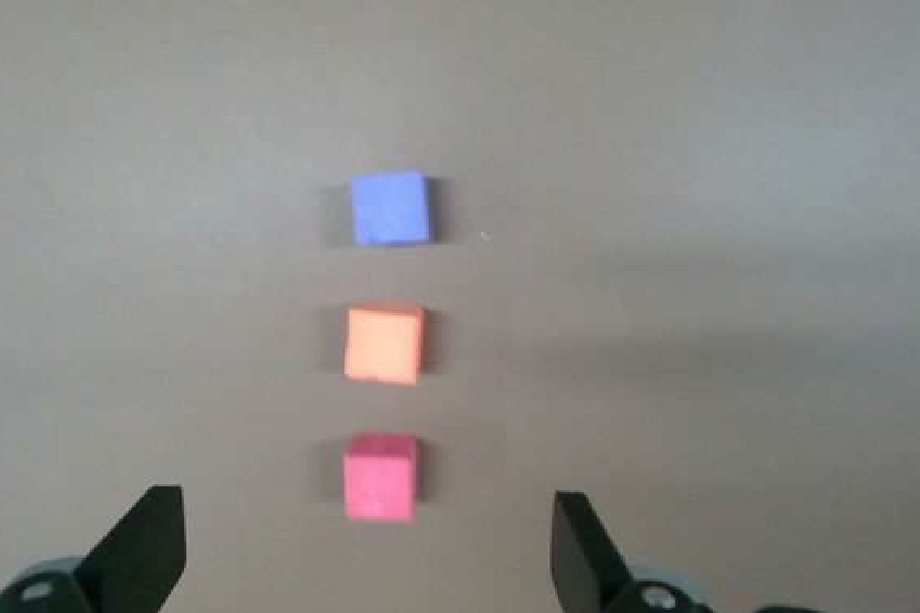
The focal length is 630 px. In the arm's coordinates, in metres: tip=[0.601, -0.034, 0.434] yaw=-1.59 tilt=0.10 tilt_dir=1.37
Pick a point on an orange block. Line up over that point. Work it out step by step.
Orange block: pixel (383, 341)
Spot straight below the gripper: (442, 322)
Gap right in the picture ~ -0.050 m
Gap up in the picture ~ -0.009 m
Picture right, in the arm's axes = (cos(yaw), sin(yaw)) = (cos(-1.59), sin(-1.59)) = (-0.019, -1.000)
Picture up, in the arm's axes = (-sin(yaw), cos(yaw)) = (1.000, -0.019)
Move = gap right * picture right + gap up * picture up = -0.050 * (-0.019, -1.000) + (-0.009) * (1.000, -0.019) = (-0.008, 0.050) m
New position = tip + move = (0.601, -0.034) + (-0.008, 0.050) = (0.593, 0.016) m
Length of the move = sqrt((-0.008)**2 + 0.050**2) = 0.051 m
Lined up already (within 0.02 m)? 0.051 >= 0.02, so no
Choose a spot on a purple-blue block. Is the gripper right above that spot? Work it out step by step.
Purple-blue block: pixel (391, 202)
Spot straight below the gripper: (442, 322)
Gap right in the picture ~ -0.039 m
Gap up in the picture ~ 0.111 m
Picture right, in the arm's axes = (cos(yaw), sin(yaw)) = (cos(-1.59), sin(-1.59)) = (-0.019, -1.000)
Picture up, in the arm's axes = (-sin(yaw), cos(yaw)) = (1.000, -0.019)
Move = gap right * picture right + gap up * picture up = -0.039 * (-0.019, -1.000) + 0.111 * (1.000, -0.019) = (0.112, 0.037) m
New position = tip + move = (0.601, -0.034) + (0.112, 0.037) = (0.713, 0.003) m
Length of the move = sqrt(0.112**2 + 0.037**2) = 0.118 m
Lined up (within 0.02 m)? 0.118 >= 0.02, so no
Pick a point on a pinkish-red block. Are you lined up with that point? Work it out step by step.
Pinkish-red block: pixel (380, 462)
Spot straight below the gripper: (442, 322)
Gap right in the picture ~ -0.056 m
Gap up in the picture ~ -0.119 m
Picture right, in the arm's axes = (cos(yaw), sin(yaw)) = (cos(-1.59), sin(-1.59)) = (-0.019, -1.000)
Picture up, in the arm's axes = (-sin(yaw), cos(yaw)) = (1.000, -0.019)
Move = gap right * picture right + gap up * picture up = -0.056 * (-0.019, -1.000) + (-0.119) * (1.000, -0.019) = (-0.118, 0.058) m
New position = tip + move = (0.601, -0.034) + (-0.118, 0.058) = (0.483, 0.024) m
Length of the move = sqrt((-0.118)**2 + 0.058**2) = 0.131 m
Lined up (within 0.02 m)? 0.131 >= 0.02, so no
